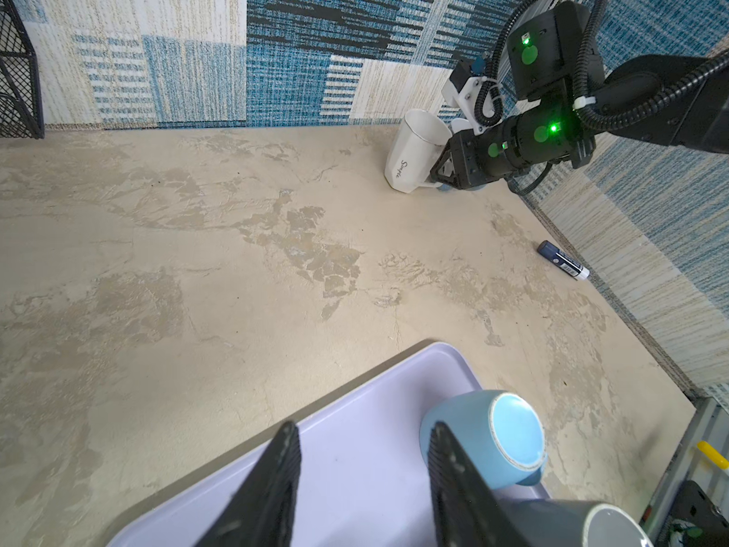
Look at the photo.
### Give me the depth of the small blue-and-white stick located at (563, 258).
57.6 cm

### If I drew a straight line from the small blue-and-white stick located at (563, 258) to the spot at pixel (634, 434), how long would it be?
27.7 cm

### I need the actual distance from the spot at pixel (28, 290) to the spot at pixel (711, 348), not the on-screen one.
95.5 cm

### I need to know which of the spot at pixel (711, 348) and the spot at pixel (686, 96) is farther from the camera.
the spot at pixel (711, 348)

### Let me check the distance from the spot at pixel (416, 202) to the spot at pixel (46, 440).
52.0 cm

### Please report the distance between the lens and the spot at pixel (46, 440).
24.7 cm

### I'm wondering how far the spot at pixel (686, 96) is from the spot at pixel (582, 451).
38.5 cm

